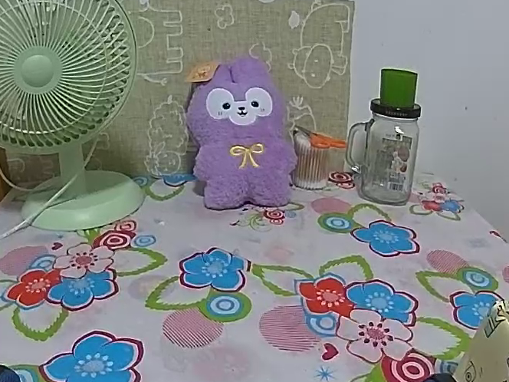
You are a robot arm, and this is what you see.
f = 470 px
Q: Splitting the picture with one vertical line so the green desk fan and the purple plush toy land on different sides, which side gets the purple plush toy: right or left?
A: right
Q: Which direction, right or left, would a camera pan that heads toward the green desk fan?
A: left
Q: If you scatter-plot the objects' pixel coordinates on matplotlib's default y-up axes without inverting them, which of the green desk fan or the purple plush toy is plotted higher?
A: the purple plush toy
